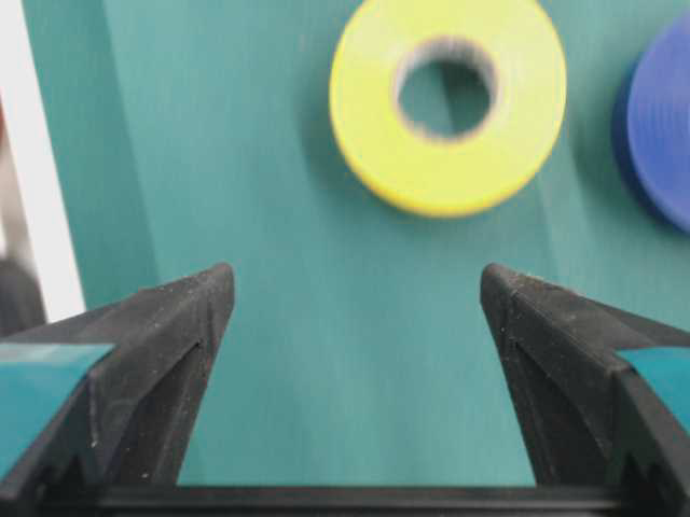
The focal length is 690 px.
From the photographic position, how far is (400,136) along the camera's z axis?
0.717 ft

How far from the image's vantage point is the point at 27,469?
89 mm

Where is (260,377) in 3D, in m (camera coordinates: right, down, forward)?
(-0.026, 0.043, 0.240)

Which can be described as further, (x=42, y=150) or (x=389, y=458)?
(x=389, y=458)

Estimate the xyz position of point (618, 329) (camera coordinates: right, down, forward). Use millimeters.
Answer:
(46, 12, 111)

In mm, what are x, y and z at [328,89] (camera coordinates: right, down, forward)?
(-2, -57, 239)

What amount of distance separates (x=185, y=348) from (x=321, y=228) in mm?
110

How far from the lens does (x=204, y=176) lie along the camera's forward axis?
243 mm

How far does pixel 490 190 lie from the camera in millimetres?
216

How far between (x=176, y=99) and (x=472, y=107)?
0.10m

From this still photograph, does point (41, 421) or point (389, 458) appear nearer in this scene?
point (41, 421)

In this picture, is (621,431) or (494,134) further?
(494,134)

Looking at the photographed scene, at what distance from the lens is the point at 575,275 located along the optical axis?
0.761ft

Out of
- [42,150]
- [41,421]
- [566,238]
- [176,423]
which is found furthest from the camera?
[566,238]

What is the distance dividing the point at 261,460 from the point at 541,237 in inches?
4.87

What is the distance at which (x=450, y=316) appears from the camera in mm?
235

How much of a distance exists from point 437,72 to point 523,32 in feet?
0.11

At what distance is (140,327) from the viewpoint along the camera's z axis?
0.12m

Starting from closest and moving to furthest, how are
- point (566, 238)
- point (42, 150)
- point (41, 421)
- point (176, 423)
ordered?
point (41, 421) < point (176, 423) < point (42, 150) < point (566, 238)

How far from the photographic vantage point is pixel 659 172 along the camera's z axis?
8.39 inches

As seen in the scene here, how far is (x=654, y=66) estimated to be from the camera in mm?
215

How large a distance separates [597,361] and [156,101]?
190 millimetres

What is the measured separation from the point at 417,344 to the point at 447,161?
6.4 centimetres
